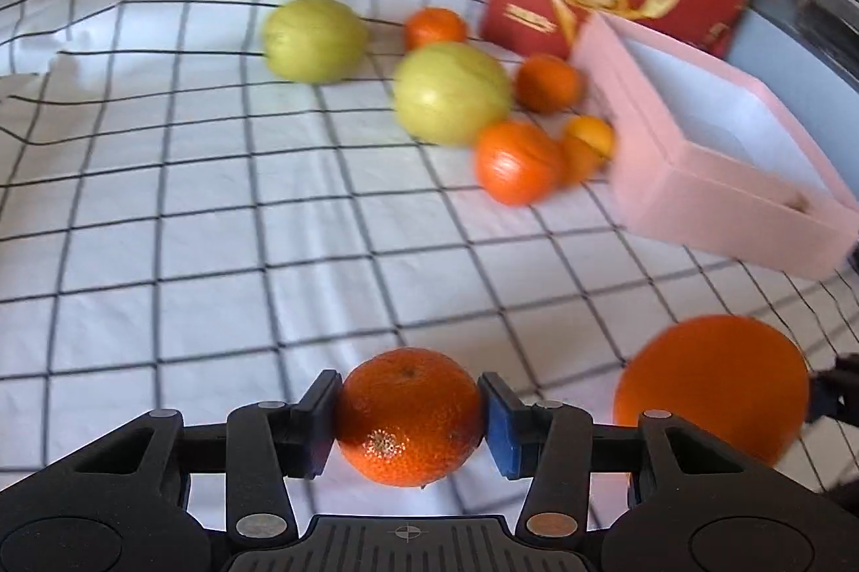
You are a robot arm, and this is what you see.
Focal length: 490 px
In camera coordinates, the mandarin seen at x=431, y=24 has a depth of 32.1cm.
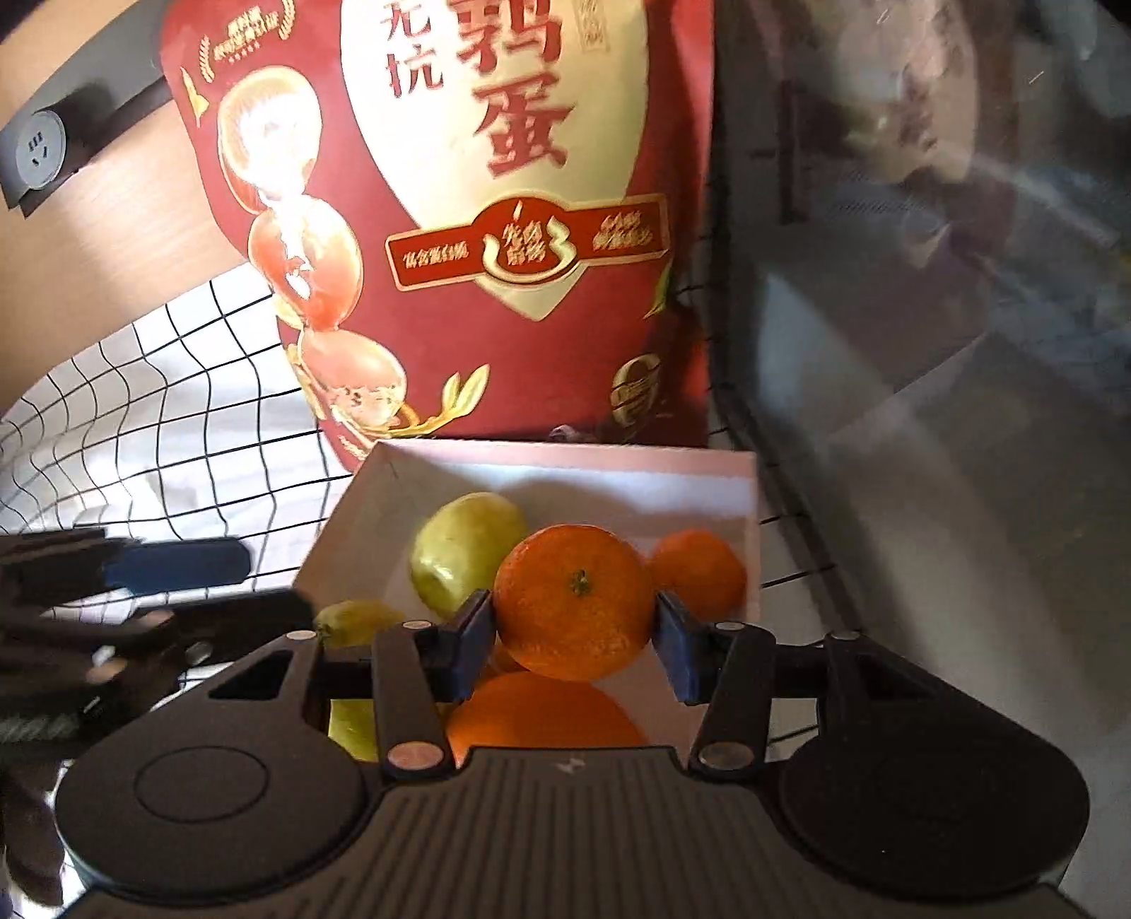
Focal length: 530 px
In camera coordinates, the mandarin seen at x=575, y=598 has a depth of 12.1cm.
